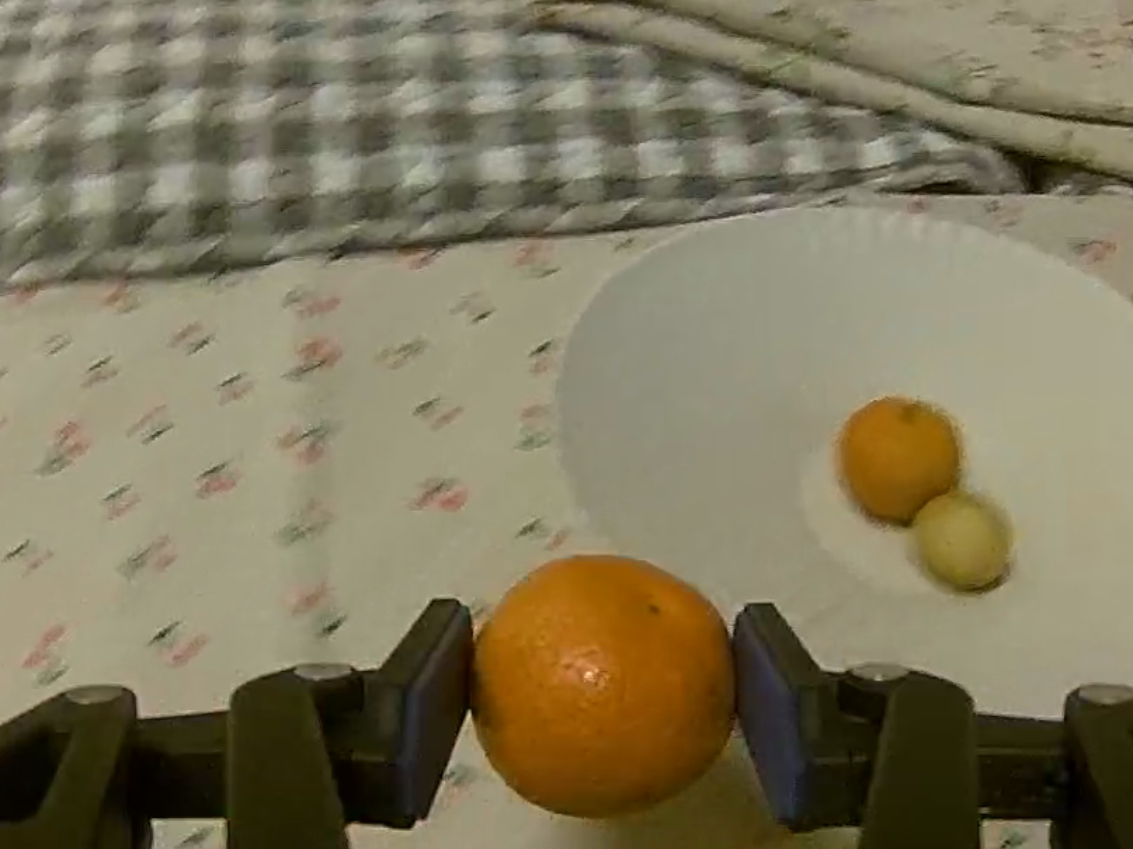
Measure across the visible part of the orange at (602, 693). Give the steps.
Real span ≈ 3.9 cm
Endpoints: (602, 555), (602, 820)
Apparent span = 820 - 555 = 265 px
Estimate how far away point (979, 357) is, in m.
0.331
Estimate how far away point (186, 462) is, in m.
0.297
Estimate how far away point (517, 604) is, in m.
0.149
